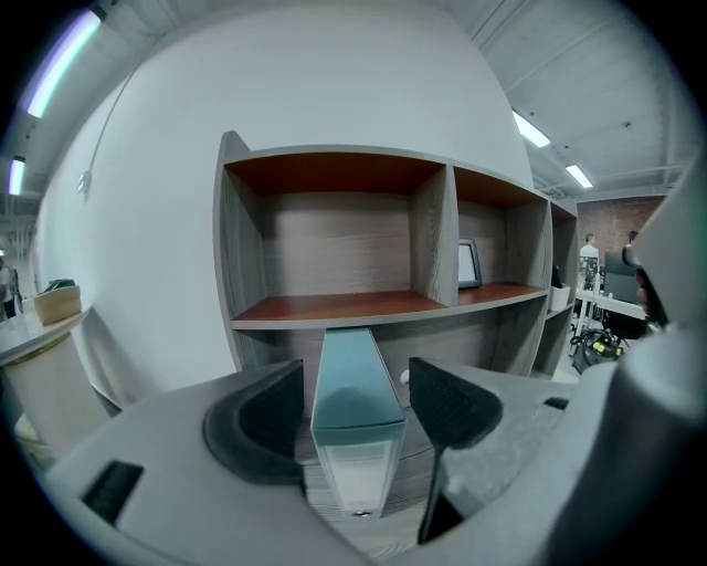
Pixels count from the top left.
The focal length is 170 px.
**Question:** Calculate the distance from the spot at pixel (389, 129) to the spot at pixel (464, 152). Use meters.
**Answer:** 0.208 meters

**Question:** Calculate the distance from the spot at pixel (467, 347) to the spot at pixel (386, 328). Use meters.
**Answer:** 0.254 meters

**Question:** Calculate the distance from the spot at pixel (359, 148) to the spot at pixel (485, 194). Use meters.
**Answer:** 0.283 meters

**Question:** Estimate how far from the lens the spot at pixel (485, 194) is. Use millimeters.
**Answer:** 271 millimeters

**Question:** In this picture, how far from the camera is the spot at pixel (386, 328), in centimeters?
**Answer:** 34.5 centimeters

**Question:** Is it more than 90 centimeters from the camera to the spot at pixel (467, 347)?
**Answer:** nope

